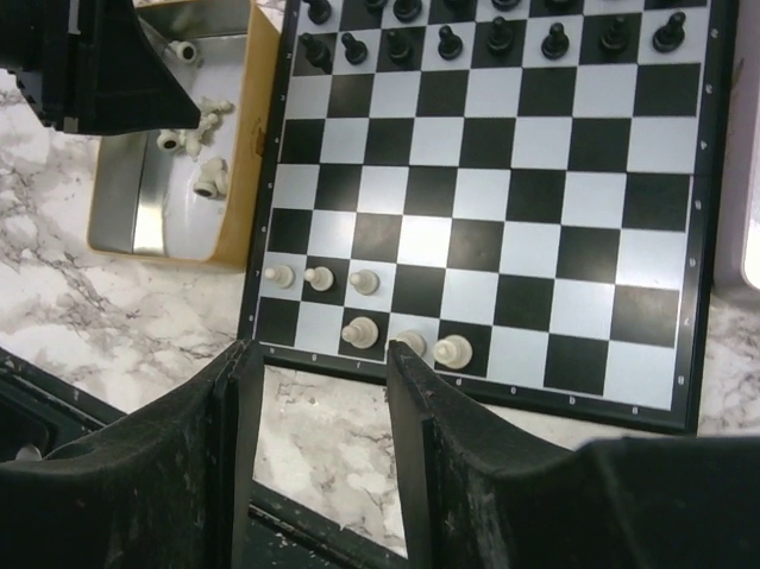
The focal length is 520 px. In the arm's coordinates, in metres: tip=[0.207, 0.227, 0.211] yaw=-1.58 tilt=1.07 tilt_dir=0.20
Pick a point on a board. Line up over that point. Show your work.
Board: at (500, 177)
Going straight down, the gripper lands at: (436, 361)
Offset right in the picture ≈ 0.044 m
Offset up in the picture ≈ 0.109 m
Picture right, in the arm's axes = (cos(yaw), sin(yaw)) = (cos(-1.58), sin(-1.58)) = (-0.009, -1.000)
Picture up, in the arm's axes = (-sin(yaw), cos(yaw)) = (1.000, -0.009)
Move = offset right × picture right + offset up × picture up = 0.044 × (-0.009, -1.000) + 0.109 × (1.000, -0.009) = (0.109, -0.045) m
New position = tip + move = (0.207, 0.227) + (0.109, -0.045) = (0.316, 0.182) m
Distance to move = √(0.109² + (-0.045)²) = 0.118 m
Lined up before the move (within 0.02 m)? 0.118 ≥ 0.02, so no
